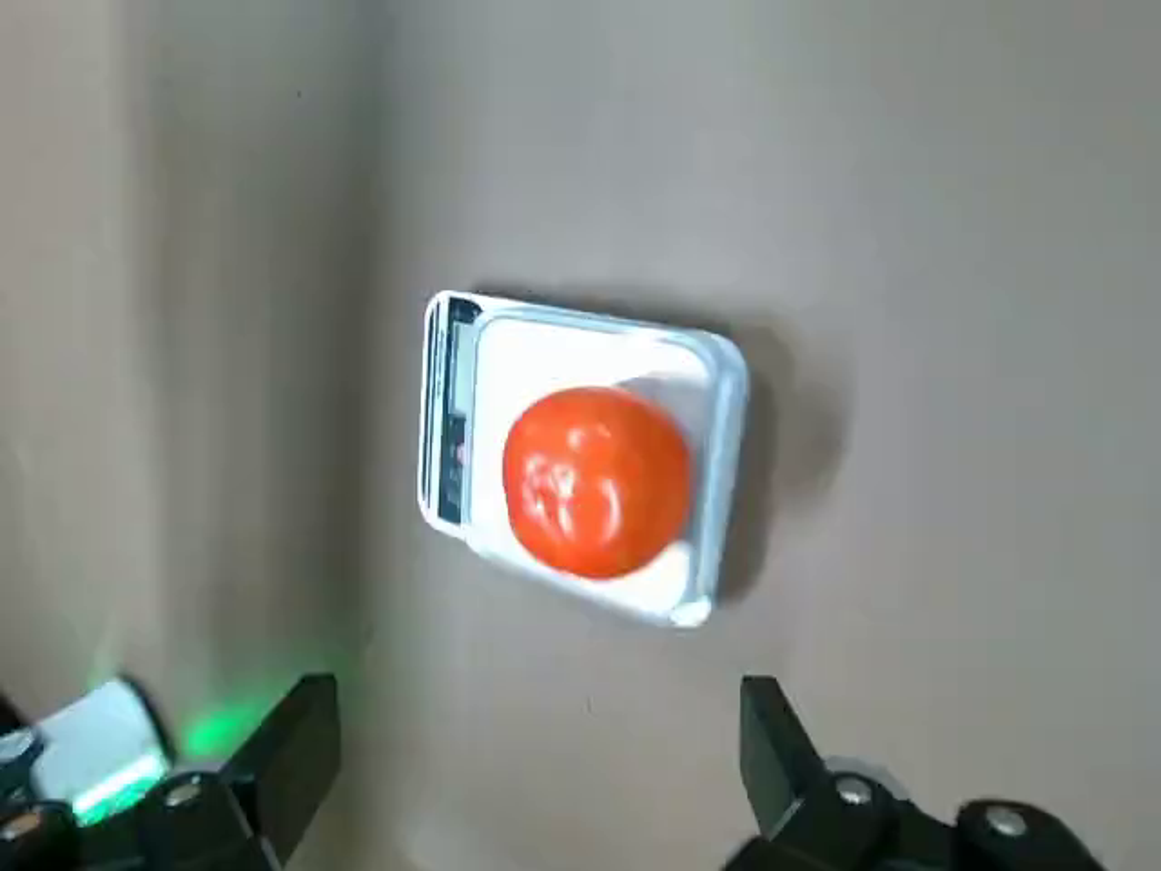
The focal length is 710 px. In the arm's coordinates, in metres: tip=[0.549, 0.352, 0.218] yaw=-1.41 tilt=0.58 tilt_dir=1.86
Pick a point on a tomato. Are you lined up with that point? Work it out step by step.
Tomato: pixel (599, 467)
Where the gripper would land: (813, 482)
Gap right in the image ≈ -0.059 m
Gap up in the image ≈ 0.020 m
Image right, in the arm's axes = (cos(yaw), sin(yaw)) = (cos(-1.41), sin(-1.41)) = (0.160, -0.987)
Image up, in the arm's axes = (-sin(yaw), cos(yaw)) = (0.987, 0.160)
Move = gap right × image right + gap up × image up = -0.059 × (0.160, -0.987) + 0.020 × (0.987, 0.160) = (0.010, 0.061) m
Target = tip + move = (0.549, 0.352) + (0.010, 0.061) = (0.559, 0.413) m
Length of the move = √(0.010² + 0.061²) = 0.062 m
Lined up (within 0.02 m)? 0.062 ≥ 0.02, so no
